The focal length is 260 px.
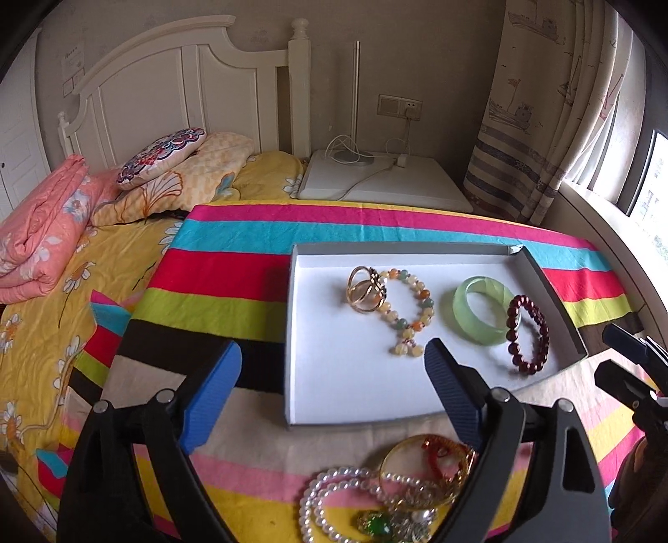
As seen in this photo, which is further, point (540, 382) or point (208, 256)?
point (208, 256)

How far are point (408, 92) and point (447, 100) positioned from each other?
168mm

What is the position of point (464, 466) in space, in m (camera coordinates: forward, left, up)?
(0.126, -0.093, -0.136)

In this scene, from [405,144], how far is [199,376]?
1089mm

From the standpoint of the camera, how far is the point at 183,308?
230 millimetres

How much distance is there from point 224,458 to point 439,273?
0.270 m

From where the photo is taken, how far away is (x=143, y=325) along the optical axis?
210 mm

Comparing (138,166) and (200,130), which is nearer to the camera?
(138,166)

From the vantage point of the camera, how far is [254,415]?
165mm

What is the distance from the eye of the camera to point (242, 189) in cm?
75.4

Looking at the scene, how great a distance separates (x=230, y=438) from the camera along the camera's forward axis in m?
0.150

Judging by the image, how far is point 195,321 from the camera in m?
0.220

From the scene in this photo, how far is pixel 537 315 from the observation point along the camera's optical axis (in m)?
0.208

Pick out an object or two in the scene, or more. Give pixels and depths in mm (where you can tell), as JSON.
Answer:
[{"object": "shallow white tray", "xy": [334, 389], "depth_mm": 181}, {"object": "pink quilt", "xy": [42, 234]}, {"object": "pastel bead bracelet", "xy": [411, 309]}, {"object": "green jade bangle", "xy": [480, 311]}, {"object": "yellow sheet", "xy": [50, 301]}, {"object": "pearl necklace", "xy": [330, 497]}]

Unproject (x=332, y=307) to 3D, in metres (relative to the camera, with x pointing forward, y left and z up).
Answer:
(0.234, 0.000, -0.030)

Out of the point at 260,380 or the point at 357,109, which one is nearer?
the point at 260,380

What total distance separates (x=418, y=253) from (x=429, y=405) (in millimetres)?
159

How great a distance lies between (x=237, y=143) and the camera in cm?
83.3
